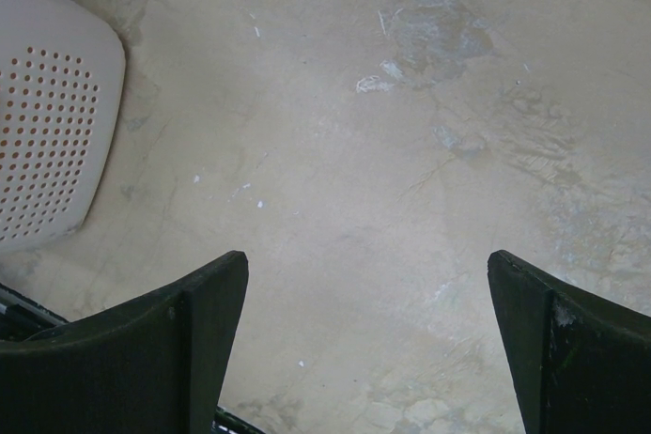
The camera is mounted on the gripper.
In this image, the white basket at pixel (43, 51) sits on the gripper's left.
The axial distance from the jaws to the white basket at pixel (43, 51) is 8.3 inches.
